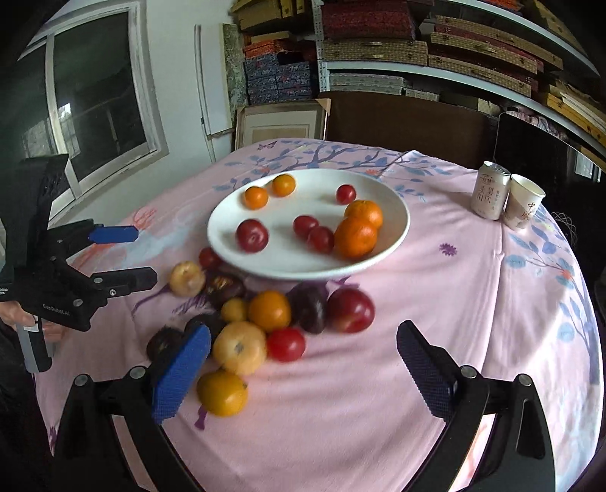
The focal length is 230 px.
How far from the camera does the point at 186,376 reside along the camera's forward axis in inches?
3.08

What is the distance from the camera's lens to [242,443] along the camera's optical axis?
0.125m

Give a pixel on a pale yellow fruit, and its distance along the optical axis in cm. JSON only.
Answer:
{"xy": [239, 347], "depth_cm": 16.0}

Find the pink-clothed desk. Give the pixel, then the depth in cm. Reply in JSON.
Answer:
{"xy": [474, 288], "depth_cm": 21.0}

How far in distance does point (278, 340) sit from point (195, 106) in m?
1.495

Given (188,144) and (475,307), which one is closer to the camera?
(475,307)

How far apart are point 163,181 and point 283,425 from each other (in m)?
1.413

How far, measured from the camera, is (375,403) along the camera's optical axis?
0.472 feet

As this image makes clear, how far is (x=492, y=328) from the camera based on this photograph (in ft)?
0.553

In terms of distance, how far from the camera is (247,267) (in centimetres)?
20.8

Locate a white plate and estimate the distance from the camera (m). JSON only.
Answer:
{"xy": [402, 227], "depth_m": 0.245}

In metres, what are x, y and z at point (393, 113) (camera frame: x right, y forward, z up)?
(0.429, 0.912, 0.699)

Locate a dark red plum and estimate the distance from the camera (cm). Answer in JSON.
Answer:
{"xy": [252, 235], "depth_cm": 24.7}

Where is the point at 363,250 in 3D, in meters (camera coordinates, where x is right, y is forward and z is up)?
(0.058, 0.228, 0.008)

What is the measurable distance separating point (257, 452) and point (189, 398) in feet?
0.239

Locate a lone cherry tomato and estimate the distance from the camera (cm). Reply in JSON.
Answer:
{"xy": [345, 194], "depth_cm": 32.4}

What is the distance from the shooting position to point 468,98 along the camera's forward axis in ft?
2.323

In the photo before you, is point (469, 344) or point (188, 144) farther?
point (188, 144)

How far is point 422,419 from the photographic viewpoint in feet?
0.412

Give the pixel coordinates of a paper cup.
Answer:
[525, 206]

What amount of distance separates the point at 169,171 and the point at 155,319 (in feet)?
4.173

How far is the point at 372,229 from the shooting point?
0.229 metres

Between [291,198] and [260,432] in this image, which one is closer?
[260,432]
